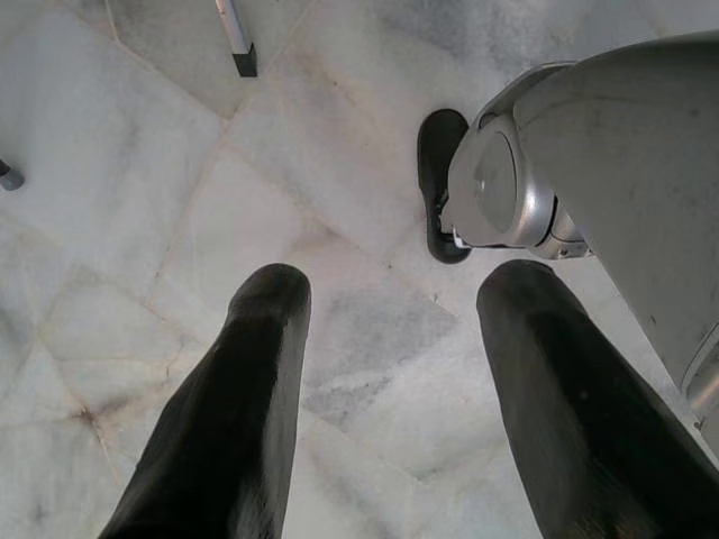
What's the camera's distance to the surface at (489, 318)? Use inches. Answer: 3.9 in
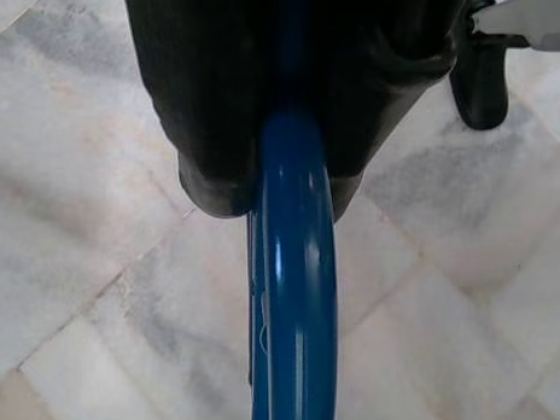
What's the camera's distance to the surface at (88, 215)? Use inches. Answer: 24.7 in
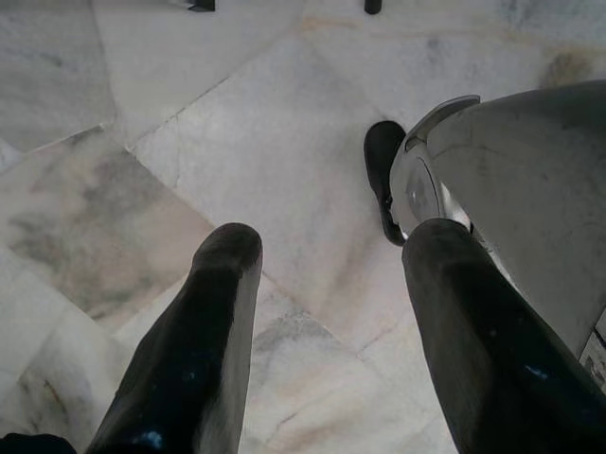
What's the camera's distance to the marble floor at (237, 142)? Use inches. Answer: 23.5 in
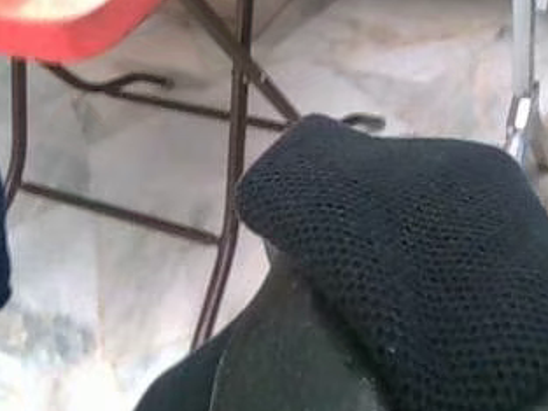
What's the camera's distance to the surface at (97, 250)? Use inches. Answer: 46.4 in
